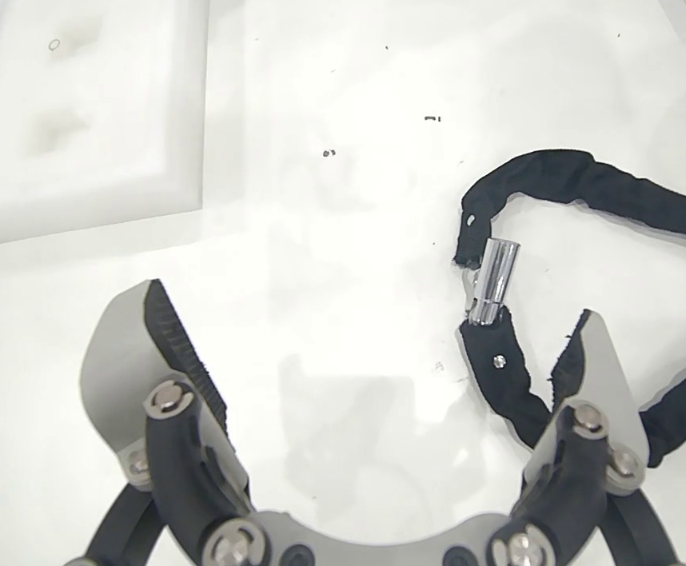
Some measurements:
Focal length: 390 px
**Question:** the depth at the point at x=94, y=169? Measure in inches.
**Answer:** approx. 10.7 inches

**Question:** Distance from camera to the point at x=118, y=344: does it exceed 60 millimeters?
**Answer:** yes

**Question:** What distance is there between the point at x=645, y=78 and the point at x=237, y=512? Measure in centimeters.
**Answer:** approx. 36.9 centimeters

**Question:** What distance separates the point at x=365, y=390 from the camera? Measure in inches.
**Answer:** approx. 9.2 inches

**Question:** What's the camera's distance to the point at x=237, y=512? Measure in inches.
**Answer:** approx. 2.8 inches

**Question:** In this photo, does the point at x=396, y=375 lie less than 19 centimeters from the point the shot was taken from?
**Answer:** no

